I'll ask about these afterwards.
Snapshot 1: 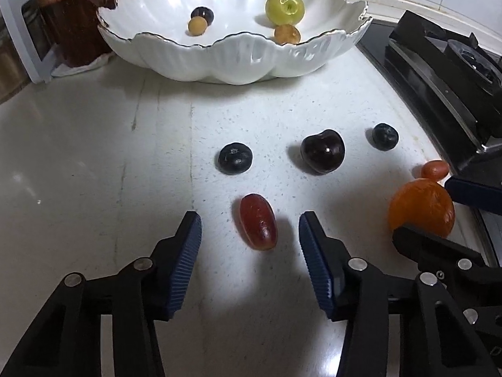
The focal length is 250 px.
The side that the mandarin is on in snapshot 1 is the right.
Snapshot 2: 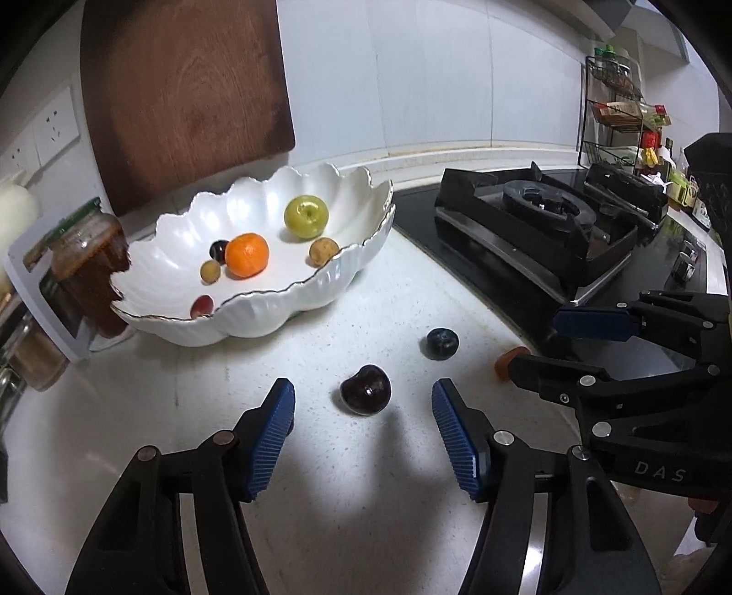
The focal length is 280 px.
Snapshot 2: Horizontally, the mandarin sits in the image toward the left.
